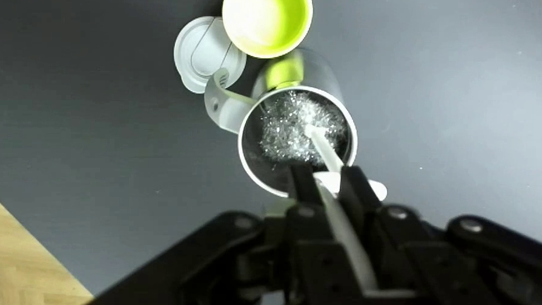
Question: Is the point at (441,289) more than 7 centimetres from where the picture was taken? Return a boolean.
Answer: true

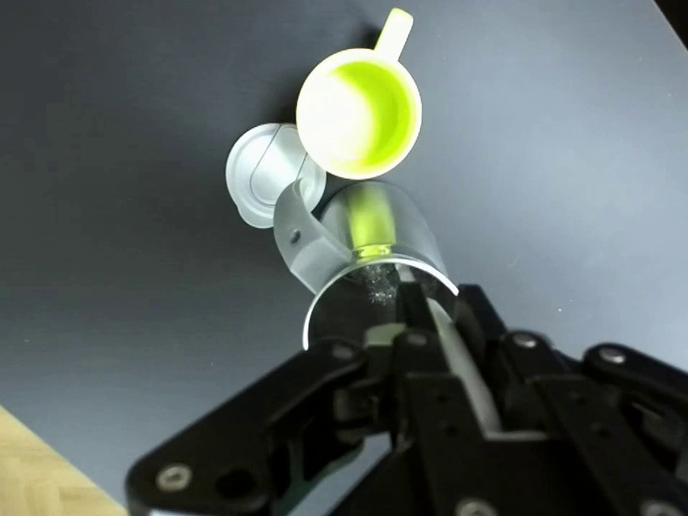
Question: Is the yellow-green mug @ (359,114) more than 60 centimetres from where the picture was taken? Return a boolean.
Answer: false

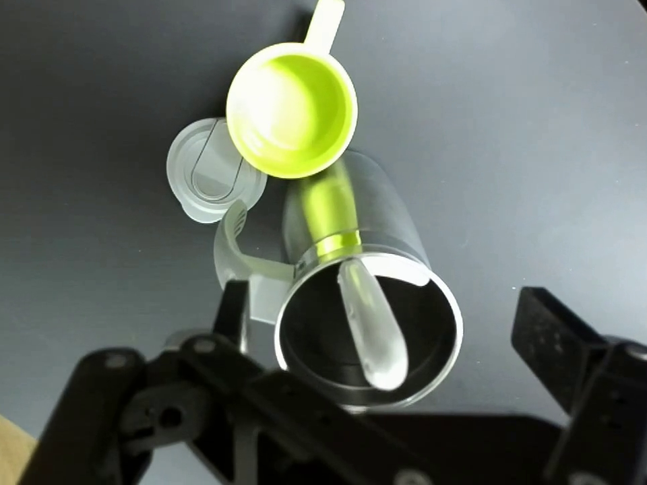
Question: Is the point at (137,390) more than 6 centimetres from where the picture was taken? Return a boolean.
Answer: true

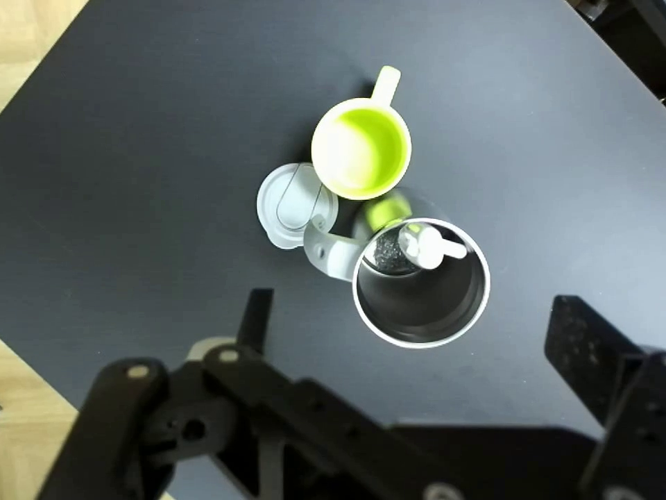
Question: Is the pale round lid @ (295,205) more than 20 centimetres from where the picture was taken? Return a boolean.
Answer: true

